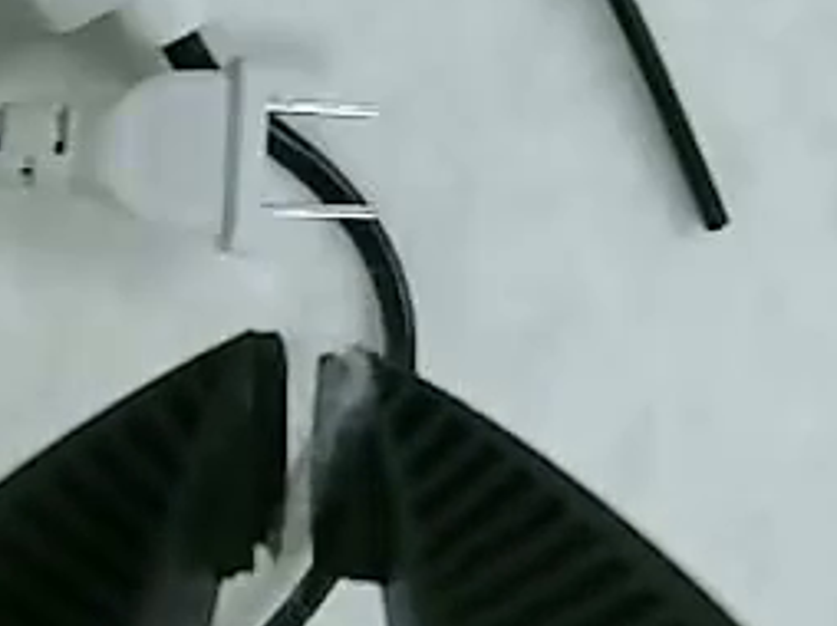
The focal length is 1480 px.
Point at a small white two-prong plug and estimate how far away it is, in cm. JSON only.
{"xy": [179, 153], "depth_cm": 17.8}
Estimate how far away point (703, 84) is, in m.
0.204
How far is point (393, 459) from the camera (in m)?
0.119
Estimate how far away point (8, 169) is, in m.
0.174
